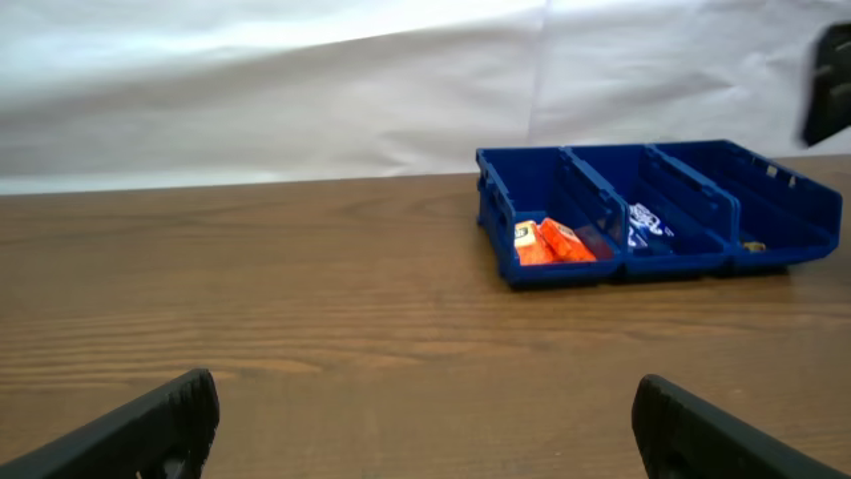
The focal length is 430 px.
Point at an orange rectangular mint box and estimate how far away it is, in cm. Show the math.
Pixel: (563, 240)
Endpoints: (544, 221), (579, 261)
Span in the image = √((579 - 544)² + (261 - 221)²) = 53 px
Real span ≈ 4.8 cm
Distance from the camera = focal length × real span / span in the image = 430 × 4.8 / 53 = 38.9 cm
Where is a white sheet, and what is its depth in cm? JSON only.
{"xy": [193, 92], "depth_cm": 53.0}
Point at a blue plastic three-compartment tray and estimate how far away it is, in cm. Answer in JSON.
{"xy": [728, 198], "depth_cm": 36.7}
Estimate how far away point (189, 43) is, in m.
0.503
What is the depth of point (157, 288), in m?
0.404
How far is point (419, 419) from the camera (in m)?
0.282
